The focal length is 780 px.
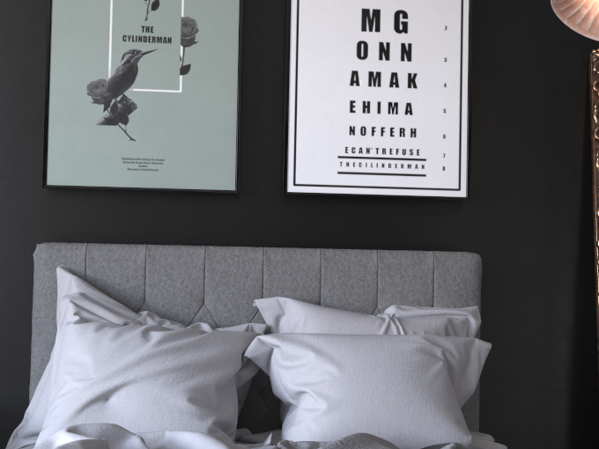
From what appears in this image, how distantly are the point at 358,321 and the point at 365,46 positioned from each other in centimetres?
117

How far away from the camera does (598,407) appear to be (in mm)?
3352

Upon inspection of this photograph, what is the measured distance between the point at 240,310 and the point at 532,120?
1.51 m

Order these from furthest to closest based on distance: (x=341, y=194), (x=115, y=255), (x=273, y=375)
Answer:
(x=341, y=194), (x=115, y=255), (x=273, y=375)

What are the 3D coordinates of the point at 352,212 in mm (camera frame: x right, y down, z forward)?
(225, -50, 3301)

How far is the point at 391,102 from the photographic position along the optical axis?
3.29 m

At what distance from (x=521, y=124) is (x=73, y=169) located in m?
1.89

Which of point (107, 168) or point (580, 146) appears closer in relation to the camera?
point (107, 168)

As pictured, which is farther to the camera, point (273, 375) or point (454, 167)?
point (454, 167)

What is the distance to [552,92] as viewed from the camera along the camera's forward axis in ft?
11.2

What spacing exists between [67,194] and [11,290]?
17.7 inches

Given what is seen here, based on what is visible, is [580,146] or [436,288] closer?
[436,288]

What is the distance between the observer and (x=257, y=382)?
120 inches

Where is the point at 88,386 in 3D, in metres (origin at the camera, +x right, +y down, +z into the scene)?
(-0.66, 0.51, 2.44)

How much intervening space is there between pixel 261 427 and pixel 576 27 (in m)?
1.91

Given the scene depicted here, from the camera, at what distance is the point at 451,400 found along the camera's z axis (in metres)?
2.58

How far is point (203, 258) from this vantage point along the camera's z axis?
10.1 feet

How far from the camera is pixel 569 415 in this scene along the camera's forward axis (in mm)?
3338

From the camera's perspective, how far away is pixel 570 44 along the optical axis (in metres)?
3.43

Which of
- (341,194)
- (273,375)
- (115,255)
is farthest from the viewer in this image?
(341,194)

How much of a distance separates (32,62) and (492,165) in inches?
77.7

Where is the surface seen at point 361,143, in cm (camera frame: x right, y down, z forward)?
(26, -34, 327)

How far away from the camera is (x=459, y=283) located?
316 cm
